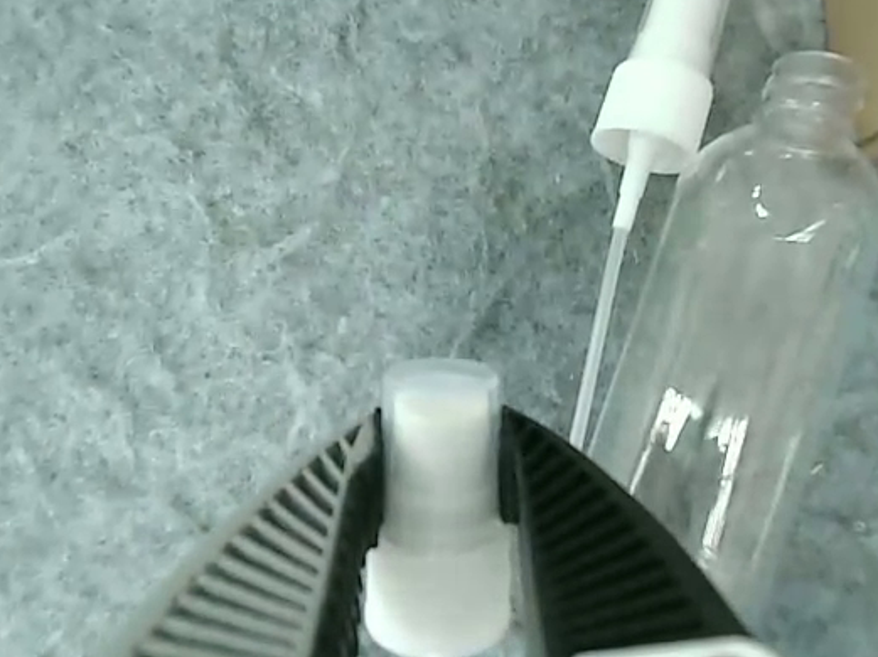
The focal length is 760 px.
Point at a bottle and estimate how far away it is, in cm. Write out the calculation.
Pixel: (727, 378)
Edges: (645, 287), (845, 353)
Size in pixels = √((845 − 645)² + (353 − 287)²) = 211 px
Physical size ≈ 4.9 cm
Distance from the camera = focal length × physical size ÷ size in pixels = 760 × 4.9 ÷ 211 = 17.6 cm
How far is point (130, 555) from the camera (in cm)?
18.7
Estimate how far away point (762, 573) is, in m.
0.176
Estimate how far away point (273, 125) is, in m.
0.194
